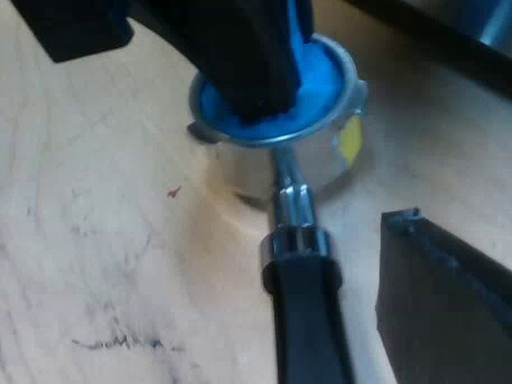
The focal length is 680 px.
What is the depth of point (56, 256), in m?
0.261
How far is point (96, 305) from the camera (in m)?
0.246
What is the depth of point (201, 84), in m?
0.247
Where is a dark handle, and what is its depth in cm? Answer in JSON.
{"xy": [301, 283], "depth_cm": 21.0}
